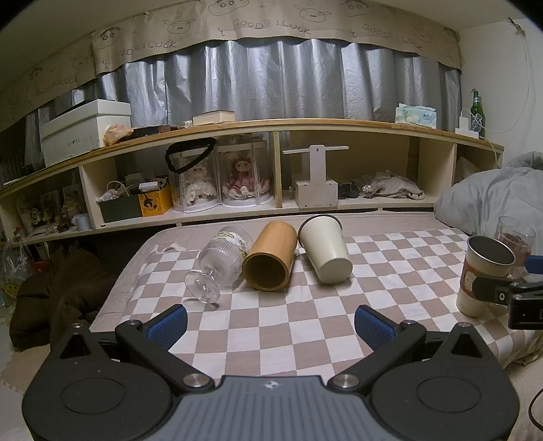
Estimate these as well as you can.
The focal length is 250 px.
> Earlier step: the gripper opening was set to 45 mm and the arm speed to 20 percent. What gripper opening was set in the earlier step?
The gripper opening was set to 45 mm.
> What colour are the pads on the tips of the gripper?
The pads are blue.
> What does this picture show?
A two-fingered gripper faces a bed-like surface with a checked cover, where several cups lie on their sides or stand, with a wooden shelf and grey curtains behind.
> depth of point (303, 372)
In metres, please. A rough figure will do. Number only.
0.25
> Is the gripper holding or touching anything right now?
No, the gripper is open and isn't holding anything.
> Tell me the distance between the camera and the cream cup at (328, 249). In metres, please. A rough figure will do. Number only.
0.38
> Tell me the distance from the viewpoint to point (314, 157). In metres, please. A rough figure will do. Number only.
0.73
